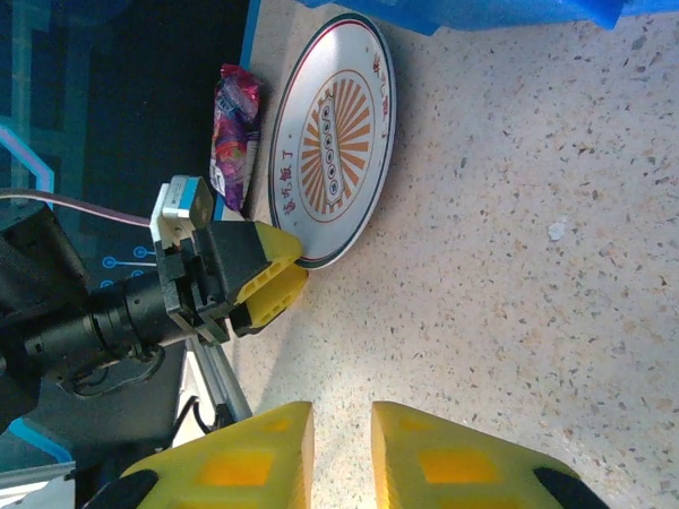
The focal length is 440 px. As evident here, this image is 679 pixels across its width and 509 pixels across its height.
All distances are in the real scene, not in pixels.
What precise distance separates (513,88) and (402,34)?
0.341ft

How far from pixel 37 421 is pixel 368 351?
0.629m

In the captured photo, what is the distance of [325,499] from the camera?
31.8cm

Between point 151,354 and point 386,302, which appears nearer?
point 386,302

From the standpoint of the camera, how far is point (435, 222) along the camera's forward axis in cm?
24.0

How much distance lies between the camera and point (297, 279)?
360mm

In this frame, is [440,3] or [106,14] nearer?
[440,3]

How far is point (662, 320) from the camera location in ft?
0.475

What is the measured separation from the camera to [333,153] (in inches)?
12.96

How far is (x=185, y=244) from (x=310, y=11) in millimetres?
237

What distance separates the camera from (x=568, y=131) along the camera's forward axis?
177mm

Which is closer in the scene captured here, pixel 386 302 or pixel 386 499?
pixel 386 499

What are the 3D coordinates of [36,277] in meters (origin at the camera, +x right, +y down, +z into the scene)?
(-0.192, 0.015, 0.277)

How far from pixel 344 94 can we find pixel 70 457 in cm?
72.8

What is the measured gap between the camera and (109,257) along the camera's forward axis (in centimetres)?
60.9

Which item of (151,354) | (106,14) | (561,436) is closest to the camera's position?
(561,436)

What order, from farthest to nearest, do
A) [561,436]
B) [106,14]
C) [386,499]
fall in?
[106,14] → [561,436] → [386,499]

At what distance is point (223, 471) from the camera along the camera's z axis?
7.1 centimetres

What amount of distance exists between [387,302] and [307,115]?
18.1 centimetres

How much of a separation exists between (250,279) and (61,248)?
12.8 cm

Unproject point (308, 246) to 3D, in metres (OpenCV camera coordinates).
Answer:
(-0.024, -0.007, 0.345)

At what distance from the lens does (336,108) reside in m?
0.330

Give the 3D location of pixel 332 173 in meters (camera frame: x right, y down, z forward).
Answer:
(-0.005, -0.060, 0.329)
